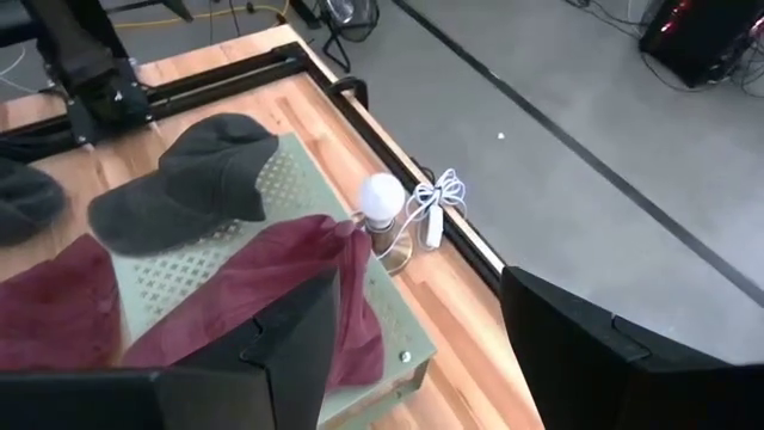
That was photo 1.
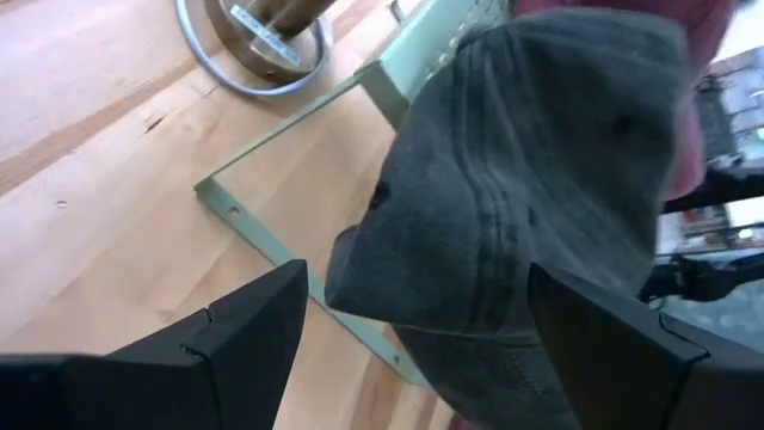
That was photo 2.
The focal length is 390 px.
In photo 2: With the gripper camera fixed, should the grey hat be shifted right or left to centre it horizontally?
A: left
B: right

A

